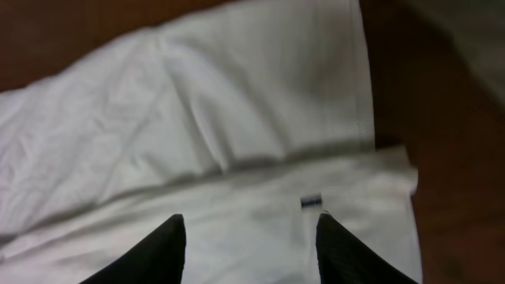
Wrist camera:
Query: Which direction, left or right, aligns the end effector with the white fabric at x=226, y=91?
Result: Left.
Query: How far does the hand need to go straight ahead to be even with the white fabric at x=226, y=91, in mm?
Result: Approximately 158 mm.
